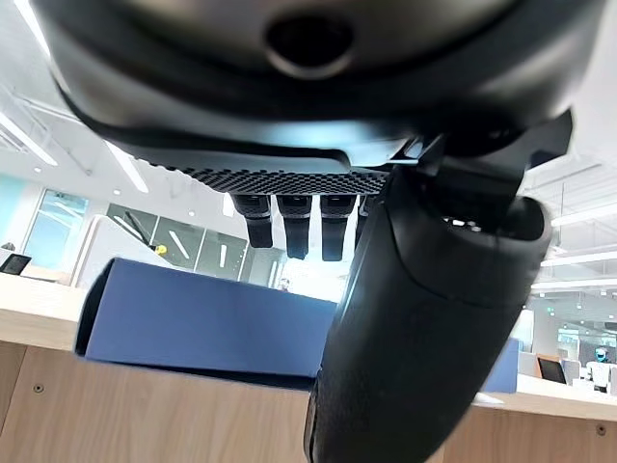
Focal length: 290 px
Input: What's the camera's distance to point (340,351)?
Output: About 7.7 cm
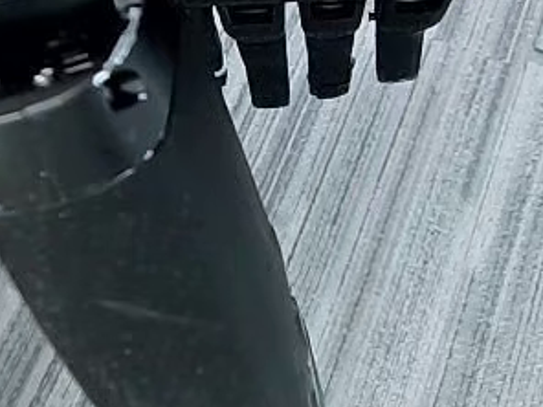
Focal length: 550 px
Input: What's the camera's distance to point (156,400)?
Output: About 10.4 cm
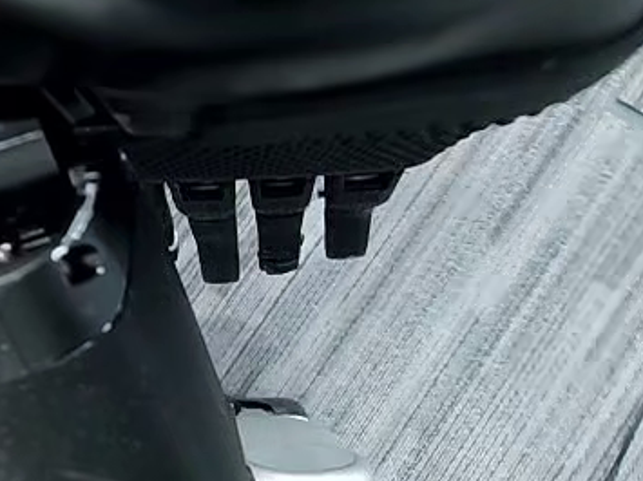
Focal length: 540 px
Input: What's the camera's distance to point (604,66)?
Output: About 7.2 cm
